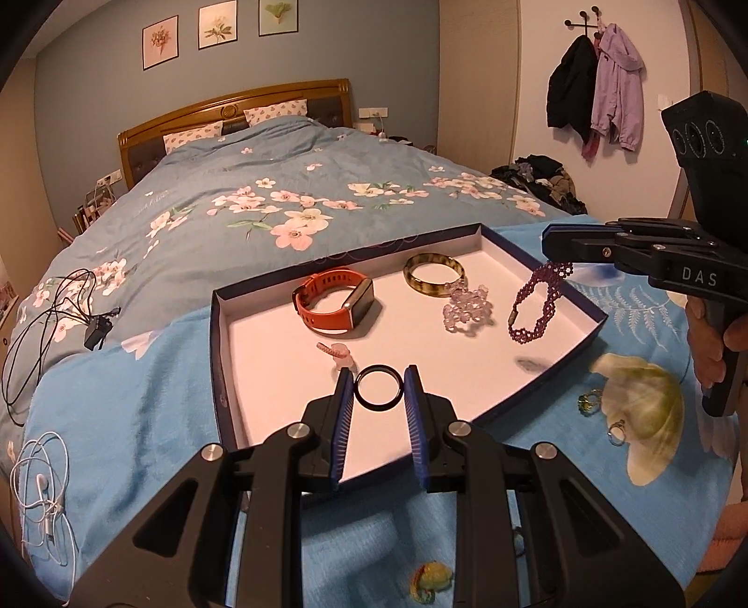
1. Quick one: depth of the orange watch? Use a full sentence.
The orange watch appears at a camera distance of 22.2 cm.
2. width of the orange watch? Use a full sentence.
Width-wise, the orange watch comes in at 6.8 cm.
3. How far is it from the orange watch @ (356, 305) over to the floral quilt @ (289, 191)? Use a full sentence.
From the orange watch @ (356, 305) to the floral quilt @ (289, 191) it is 63.0 cm.
